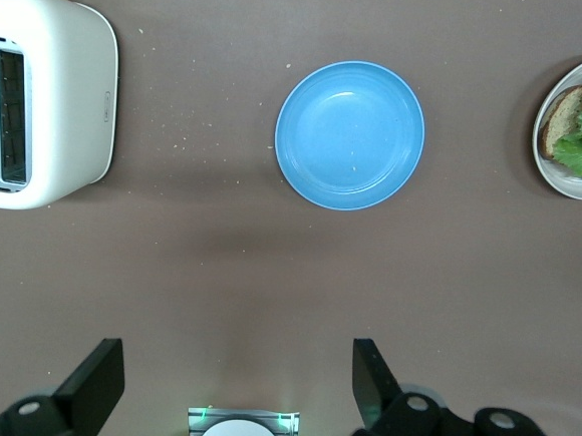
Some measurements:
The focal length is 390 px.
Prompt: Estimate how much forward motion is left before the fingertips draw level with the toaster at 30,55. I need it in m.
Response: Around 0.210m

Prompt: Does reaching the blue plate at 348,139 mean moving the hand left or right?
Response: Right

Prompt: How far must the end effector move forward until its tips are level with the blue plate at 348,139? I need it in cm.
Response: Around 38.1cm

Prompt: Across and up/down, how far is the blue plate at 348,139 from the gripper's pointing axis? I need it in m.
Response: Right: 0.125m, up: 0.111m

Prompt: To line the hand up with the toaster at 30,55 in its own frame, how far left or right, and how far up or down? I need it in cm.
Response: Left: 20.7cm, up: 17.8cm

